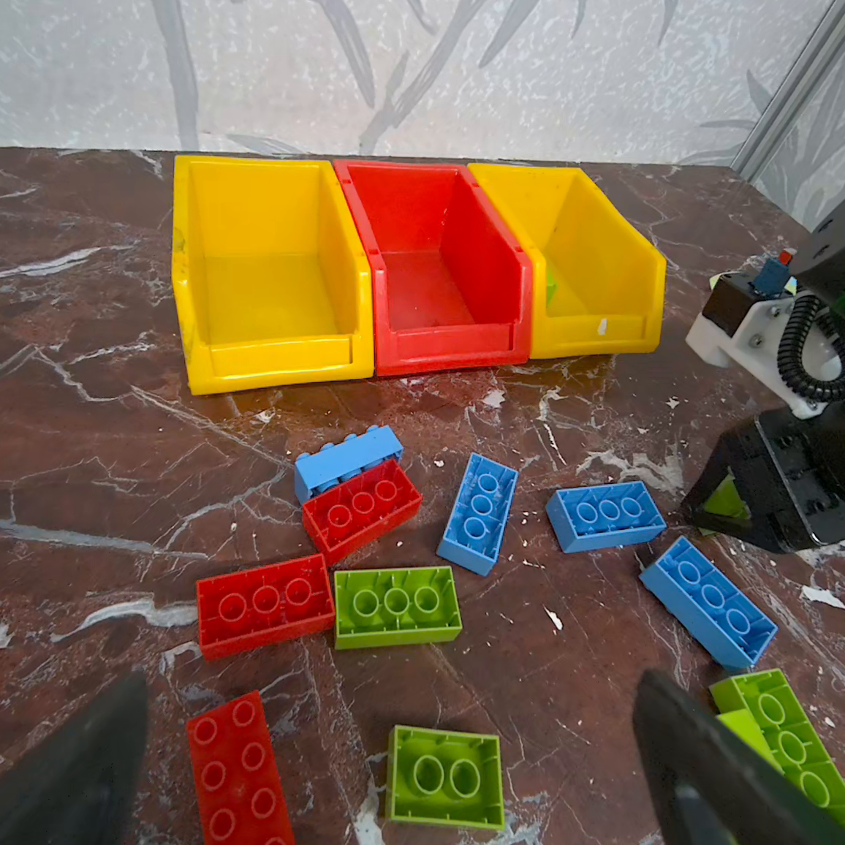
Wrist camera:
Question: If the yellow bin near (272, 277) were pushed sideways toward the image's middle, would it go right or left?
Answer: Right.

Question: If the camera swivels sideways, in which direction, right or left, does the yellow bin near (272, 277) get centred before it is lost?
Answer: Left.

